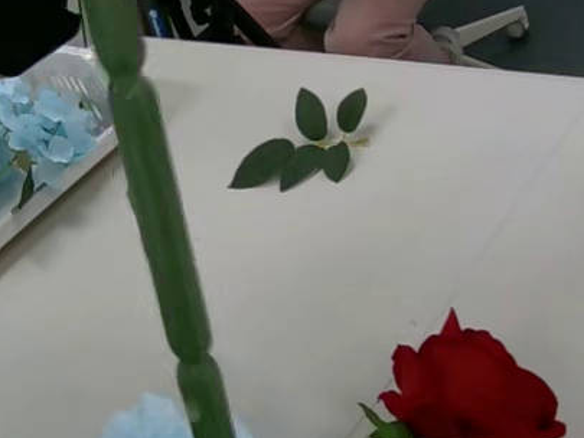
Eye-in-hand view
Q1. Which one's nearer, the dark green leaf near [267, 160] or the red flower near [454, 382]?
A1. the red flower

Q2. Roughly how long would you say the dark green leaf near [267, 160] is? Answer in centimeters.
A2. 6.6 centimeters

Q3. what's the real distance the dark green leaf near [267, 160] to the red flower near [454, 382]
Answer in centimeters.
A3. 31.9 centimeters

